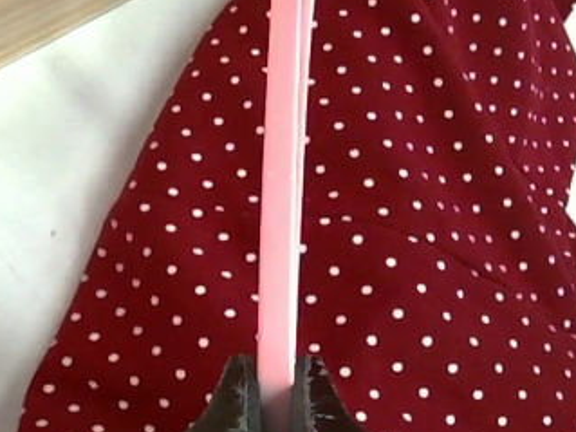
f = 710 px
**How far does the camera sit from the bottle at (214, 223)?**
I can't answer that: there isn't a bottle in the photo.

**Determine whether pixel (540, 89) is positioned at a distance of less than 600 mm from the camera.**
yep

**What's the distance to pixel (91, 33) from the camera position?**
roughly 303 mm

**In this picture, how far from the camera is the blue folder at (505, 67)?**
I can't see the blue folder here.

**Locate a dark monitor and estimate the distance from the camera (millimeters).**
I don't see any dark monitor in this image.

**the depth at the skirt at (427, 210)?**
roughly 289 mm

